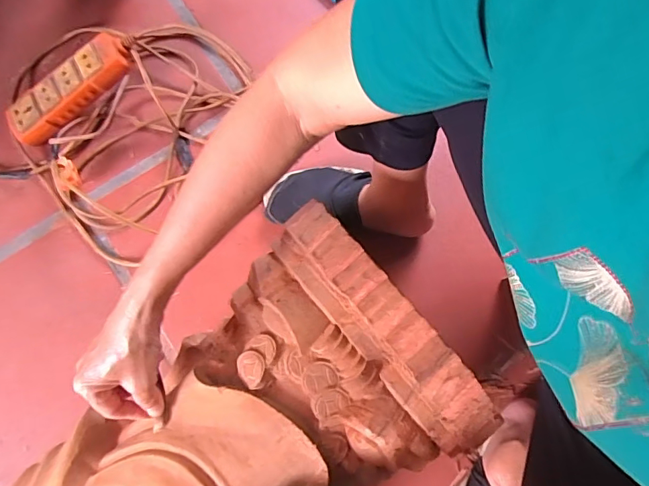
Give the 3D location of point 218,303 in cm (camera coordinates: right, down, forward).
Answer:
(-14.6, 8.3, 65.0)

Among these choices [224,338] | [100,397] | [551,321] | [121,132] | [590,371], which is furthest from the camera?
[121,132]

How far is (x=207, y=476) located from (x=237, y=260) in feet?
0.950

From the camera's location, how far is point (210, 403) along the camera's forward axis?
17.58 inches

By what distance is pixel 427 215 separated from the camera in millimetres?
615

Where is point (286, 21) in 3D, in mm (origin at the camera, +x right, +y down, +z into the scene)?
(-60, -353, 757)

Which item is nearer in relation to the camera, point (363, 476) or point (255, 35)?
point (363, 476)

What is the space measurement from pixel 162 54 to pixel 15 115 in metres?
0.222

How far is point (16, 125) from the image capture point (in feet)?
2.132

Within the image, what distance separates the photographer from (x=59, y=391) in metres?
0.617

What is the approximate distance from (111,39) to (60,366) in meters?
0.443

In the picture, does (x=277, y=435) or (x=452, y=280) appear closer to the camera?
(x=277, y=435)

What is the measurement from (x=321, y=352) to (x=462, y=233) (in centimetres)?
31.2

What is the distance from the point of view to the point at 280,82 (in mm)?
334

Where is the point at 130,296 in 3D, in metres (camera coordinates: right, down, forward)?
(-0.163, 0.045, 0.394)

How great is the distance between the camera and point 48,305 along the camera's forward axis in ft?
2.119

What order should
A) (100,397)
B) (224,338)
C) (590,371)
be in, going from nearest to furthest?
1. (590,371)
2. (100,397)
3. (224,338)

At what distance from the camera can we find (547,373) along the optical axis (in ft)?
1.133

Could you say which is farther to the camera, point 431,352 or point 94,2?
point 94,2

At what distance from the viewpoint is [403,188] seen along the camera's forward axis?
559mm

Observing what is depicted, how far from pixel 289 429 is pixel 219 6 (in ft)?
2.114

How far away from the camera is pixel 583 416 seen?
0.986ft

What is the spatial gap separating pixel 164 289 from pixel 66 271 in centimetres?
34.3
